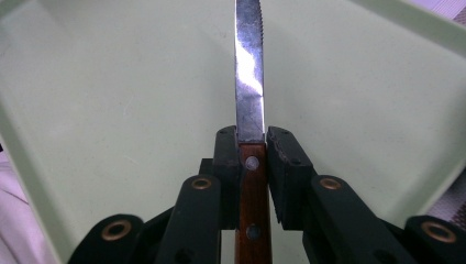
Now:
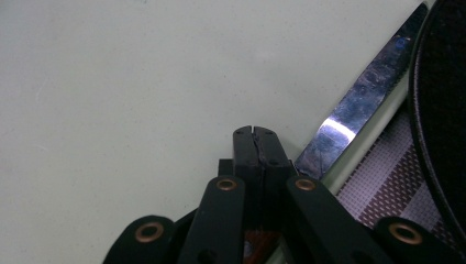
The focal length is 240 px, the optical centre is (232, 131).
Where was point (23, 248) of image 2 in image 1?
hidden
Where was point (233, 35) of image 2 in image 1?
[305, 81]
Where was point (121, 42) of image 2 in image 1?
[200, 72]
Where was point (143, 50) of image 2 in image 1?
[221, 82]
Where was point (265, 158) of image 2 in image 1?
on the gripper
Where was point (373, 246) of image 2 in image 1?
on the gripper
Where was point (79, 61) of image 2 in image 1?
[161, 85]
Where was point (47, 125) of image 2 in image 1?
[133, 141]
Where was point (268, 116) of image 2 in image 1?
[338, 158]
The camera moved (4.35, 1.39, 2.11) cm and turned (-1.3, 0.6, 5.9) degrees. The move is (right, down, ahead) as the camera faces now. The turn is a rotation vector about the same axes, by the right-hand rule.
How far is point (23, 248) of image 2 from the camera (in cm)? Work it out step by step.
In image 1: hidden, so can't triangulate
Estimated depth ≈ 12.5 cm
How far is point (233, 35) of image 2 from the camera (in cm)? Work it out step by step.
In image 1: (305, 81)
Lens distortion: small
Without the rotation = (305, 81) rotated by (1.3, -0.6, -5.9) degrees = (297, 68)
Parallax in x = 297 - 233 = 64 px
Pixels from centre = 297 - 232 = 65 px
Depth = (focal length * move right - pixels from centre * move ahead) / parallax = (240 * 4.35 - 65 * 2.11) / 64 = (1044 - 137.15) / 64 = 906.85 / 64 = 14.2 cm
